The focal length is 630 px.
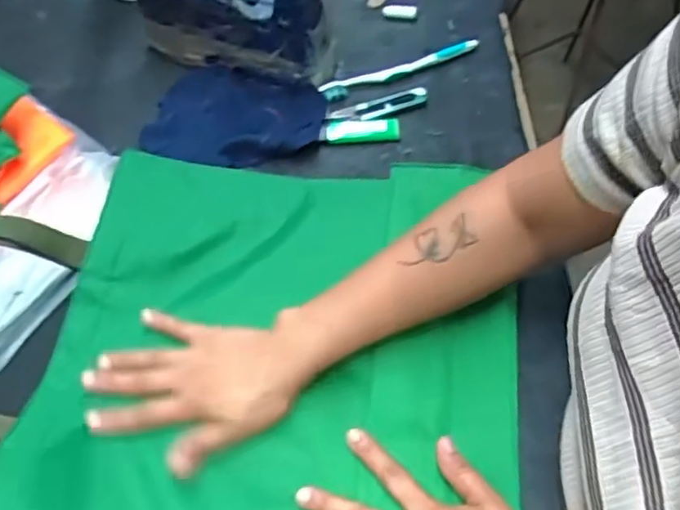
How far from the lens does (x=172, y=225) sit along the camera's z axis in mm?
539

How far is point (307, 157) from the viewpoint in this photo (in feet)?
1.96

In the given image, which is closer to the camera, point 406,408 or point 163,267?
point 406,408

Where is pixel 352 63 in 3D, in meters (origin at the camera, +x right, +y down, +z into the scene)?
(0.013, -0.203, 0.664)

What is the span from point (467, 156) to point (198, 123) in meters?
0.26

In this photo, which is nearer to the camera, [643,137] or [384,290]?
[643,137]

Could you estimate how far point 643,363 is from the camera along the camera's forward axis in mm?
275

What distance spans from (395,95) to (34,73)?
388 mm

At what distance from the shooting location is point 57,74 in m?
0.68

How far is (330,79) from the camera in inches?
25.18

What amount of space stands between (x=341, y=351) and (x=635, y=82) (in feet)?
0.83

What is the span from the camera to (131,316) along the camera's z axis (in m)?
0.52

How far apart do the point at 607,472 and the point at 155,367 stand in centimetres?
33.1

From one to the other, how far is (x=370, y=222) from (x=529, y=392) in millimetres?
192

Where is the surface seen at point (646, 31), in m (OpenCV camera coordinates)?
(0.647, -0.472, 1.316)

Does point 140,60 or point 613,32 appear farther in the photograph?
point 613,32

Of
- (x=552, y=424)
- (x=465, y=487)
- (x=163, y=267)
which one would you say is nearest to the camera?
(x=465, y=487)

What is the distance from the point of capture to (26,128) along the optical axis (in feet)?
1.90

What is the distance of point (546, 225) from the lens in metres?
0.41

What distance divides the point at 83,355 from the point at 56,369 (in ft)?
0.07

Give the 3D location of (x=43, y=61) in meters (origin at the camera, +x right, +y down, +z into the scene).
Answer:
(-0.320, -0.209, 0.680)

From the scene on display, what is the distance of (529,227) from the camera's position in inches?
16.39

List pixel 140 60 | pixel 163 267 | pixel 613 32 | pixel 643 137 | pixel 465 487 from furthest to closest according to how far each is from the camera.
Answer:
pixel 613 32
pixel 140 60
pixel 163 267
pixel 465 487
pixel 643 137
